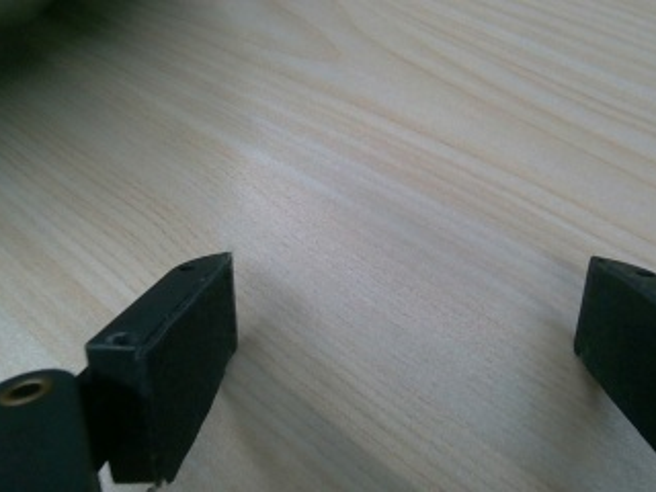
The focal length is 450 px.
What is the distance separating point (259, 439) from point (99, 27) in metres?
0.156

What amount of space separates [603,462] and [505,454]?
0.81 inches

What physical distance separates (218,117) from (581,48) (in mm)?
126

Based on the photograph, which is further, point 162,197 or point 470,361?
point 162,197

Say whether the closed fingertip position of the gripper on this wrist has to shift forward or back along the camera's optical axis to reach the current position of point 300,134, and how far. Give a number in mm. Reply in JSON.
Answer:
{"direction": "forward", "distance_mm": 25}

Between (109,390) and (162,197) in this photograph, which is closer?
(109,390)

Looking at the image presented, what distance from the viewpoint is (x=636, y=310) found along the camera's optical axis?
0.228ft

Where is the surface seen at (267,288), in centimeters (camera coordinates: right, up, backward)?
(-1.5, -1.0, -11.3)

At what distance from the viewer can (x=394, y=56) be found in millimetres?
151

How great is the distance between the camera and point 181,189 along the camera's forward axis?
0.424 ft

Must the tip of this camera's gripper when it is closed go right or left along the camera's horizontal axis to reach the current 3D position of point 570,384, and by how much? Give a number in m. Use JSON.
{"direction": "right", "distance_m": 0.037}

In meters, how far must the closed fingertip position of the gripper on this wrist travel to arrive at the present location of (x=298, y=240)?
0.027

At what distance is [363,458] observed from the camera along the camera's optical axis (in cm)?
9.3

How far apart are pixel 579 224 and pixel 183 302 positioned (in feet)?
0.335

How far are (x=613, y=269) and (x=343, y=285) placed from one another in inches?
2.35

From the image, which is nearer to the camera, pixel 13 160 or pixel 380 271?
pixel 380 271

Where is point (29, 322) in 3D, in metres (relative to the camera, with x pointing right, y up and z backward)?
(-0.072, -0.019, -0.113)

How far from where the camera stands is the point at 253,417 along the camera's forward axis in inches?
3.87

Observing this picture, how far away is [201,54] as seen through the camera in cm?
15.7

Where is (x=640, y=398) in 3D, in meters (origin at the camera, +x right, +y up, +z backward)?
(0.051, -0.025, -0.069)

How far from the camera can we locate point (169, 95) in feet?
0.485

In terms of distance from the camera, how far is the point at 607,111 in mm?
134

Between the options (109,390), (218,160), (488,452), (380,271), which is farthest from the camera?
(218,160)

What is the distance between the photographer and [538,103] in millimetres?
137

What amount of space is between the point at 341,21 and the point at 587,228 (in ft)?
0.366

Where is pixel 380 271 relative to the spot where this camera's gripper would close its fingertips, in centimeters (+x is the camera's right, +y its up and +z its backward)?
(-0.4, 0.0, -0.2)

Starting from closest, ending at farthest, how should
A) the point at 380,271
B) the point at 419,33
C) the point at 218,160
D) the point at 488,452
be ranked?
the point at 488,452 → the point at 380,271 → the point at 218,160 → the point at 419,33
